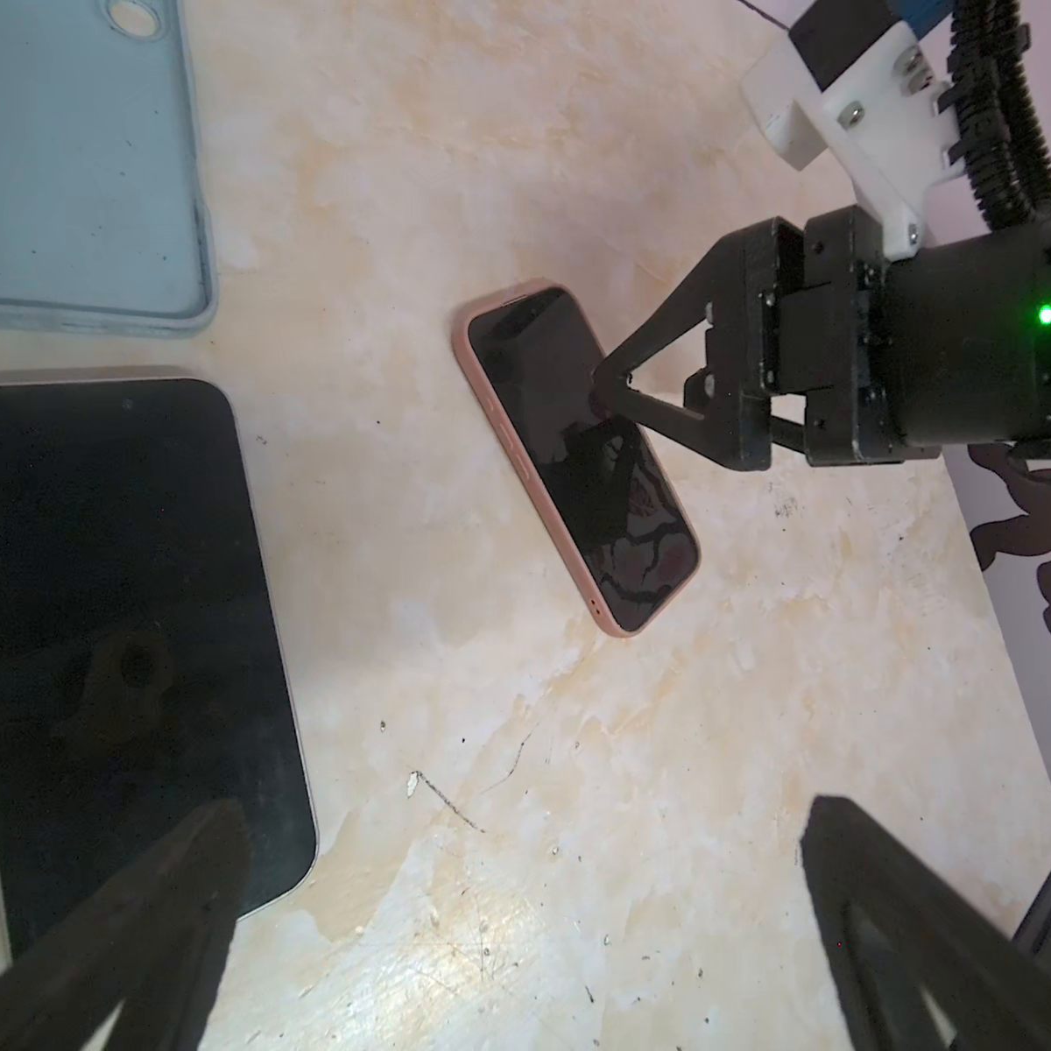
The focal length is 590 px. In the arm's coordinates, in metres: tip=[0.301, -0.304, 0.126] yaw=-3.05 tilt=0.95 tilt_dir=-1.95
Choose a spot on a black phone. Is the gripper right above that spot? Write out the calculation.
Black phone: at (131, 702)
Going straight down, the gripper lands at: (321, 785)
Offset right in the image: about -0.055 m
Offset up in the image: about 0.022 m
Image right, in the arm's axes = (cos(yaw), sin(yaw)) = (cos(-3.05), sin(-3.05)) = (-0.996, -0.091)
Image up, in the arm's axes = (-sin(yaw), cos(yaw)) = (0.091, -0.996)
Move = offset right * image right + offset up * image up = -0.055 * (-0.996, -0.091) + 0.022 * (0.091, -0.996) = (0.057, -0.017) m
Target = tip + move = (0.301, -0.304) + (0.057, -0.017) = (0.358, -0.321) m
Length of the move = sqrt(0.057^2 + (-0.017)^2) = 0.059 m
Lined up (within 0.02 m)? 0.059 >= 0.02, so no
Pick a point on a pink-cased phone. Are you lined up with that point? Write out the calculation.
Pink-cased phone: at (523, 290)
Going straight down, the gripper lands at: (321, 785)
Offset right in the image: about 0.073 m
Offset up in the image: about 0.201 m
Image right, in the arm's axes = (cos(yaw), sin(yaw)) = (cos(-3.05), sin(-3.05)) = (-0.996, -0.091)
Image up, in the arm's axes = (-sin(yaw), cos(yaw)) = (0.091, -0.996)
Move = offset right * image right + offset up * image up = 0.073 * (-0.996, -0.091) + 0.201 * (0.091, -0.996) = (-0.054, -0.207) m
Target = tip + move = (0.301, -0.304) + (-0.054, -0.207) = (0.247, -0.511) m
Length of the move = sqrt((-0.054)^2 + (-0.207)^2) = 0.214 m
Lined up (within 0.02 m)? 0.214 >= 0.02, so no
